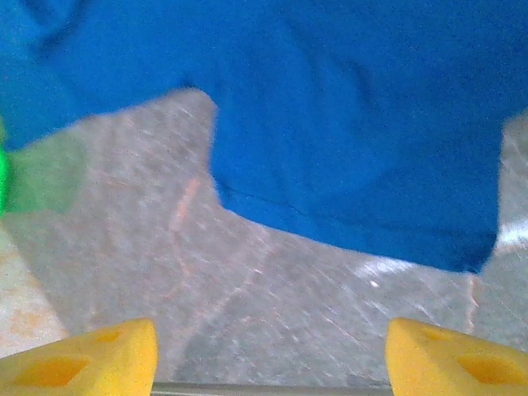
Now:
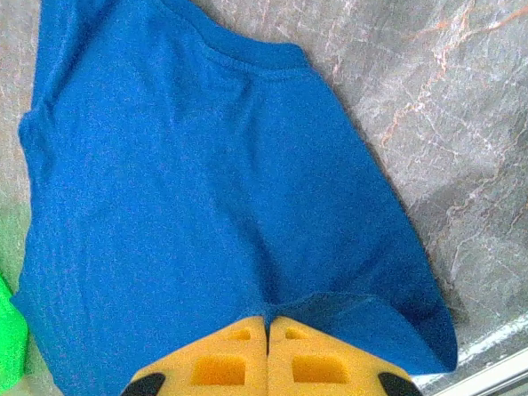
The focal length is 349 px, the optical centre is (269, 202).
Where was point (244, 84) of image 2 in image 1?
out of view
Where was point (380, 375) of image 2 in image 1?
on the gripper
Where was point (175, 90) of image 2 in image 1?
out of view
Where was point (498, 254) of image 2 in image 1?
out of view
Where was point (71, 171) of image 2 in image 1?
out of view
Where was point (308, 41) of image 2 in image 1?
out of view
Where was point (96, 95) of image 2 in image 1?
out of view
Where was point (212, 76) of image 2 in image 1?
out of view
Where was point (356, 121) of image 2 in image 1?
out of view
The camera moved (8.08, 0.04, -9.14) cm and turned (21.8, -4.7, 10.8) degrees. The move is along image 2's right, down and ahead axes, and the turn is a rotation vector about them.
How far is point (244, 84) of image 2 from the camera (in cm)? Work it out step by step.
Same point in image 1: out of view, so can't triangulate
Depth ≈ 24.0 cm
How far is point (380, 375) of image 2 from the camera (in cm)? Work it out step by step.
Same point in image 1: it moves with the camera, so can't triangulate
Depth ≈ 6.2 cm
